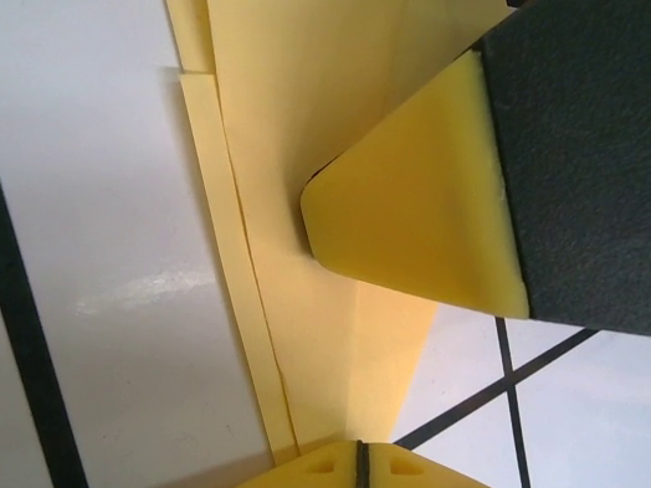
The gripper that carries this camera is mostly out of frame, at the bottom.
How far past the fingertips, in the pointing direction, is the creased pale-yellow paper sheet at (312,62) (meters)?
Around 0.033 meters to go.
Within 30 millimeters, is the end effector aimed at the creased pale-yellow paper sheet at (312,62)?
No
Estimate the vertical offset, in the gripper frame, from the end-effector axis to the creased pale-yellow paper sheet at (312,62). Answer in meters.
It's 0.069 meters up.
